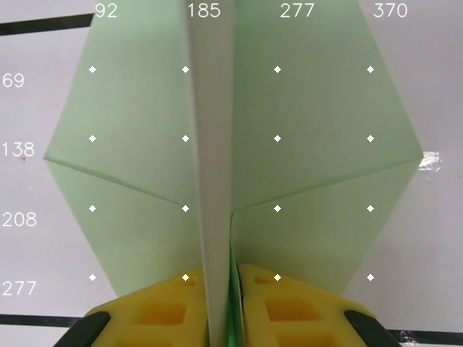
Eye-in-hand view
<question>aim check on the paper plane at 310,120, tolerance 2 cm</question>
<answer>No</answer>
